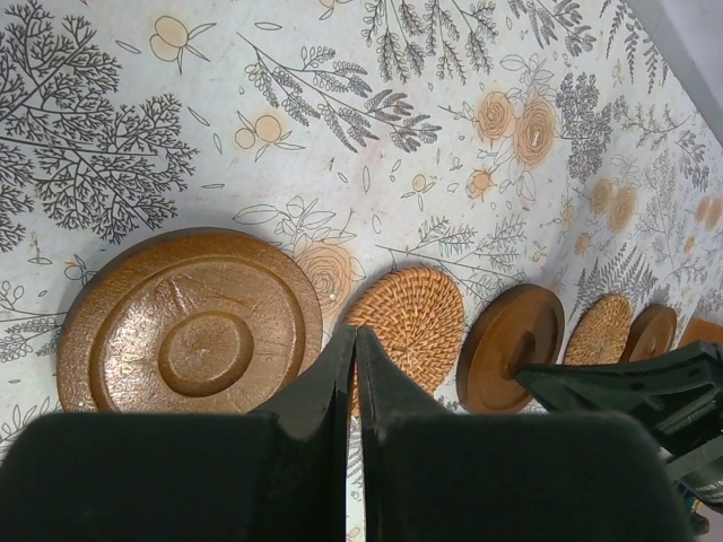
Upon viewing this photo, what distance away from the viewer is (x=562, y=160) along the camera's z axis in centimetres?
30.1

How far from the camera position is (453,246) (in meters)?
0.266

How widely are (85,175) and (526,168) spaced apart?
24.4 cm

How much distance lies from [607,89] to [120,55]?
1.001 ft

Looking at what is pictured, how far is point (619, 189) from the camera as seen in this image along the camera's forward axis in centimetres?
35.7

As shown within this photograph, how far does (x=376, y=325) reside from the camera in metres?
0.240

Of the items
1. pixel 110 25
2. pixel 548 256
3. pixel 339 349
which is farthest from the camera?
pixel 548 256

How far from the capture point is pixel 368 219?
0.740 feet

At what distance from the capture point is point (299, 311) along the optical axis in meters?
0.207

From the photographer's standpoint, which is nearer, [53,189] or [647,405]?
[53,189]

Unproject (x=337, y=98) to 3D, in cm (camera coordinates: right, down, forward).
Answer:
(-1.2, -8.0, 19.6)

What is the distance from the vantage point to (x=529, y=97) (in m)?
0.265

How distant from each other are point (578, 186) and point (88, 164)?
0.308 meters

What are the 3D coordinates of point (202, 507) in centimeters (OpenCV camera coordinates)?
(-1.1, 1.6, 3.0)

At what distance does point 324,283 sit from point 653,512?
0.645 ft

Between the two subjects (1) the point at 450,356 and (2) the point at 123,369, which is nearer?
(2) the point at 123,369

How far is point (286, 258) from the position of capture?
193mm

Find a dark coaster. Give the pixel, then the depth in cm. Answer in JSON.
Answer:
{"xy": [192, 328], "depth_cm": 18.3}
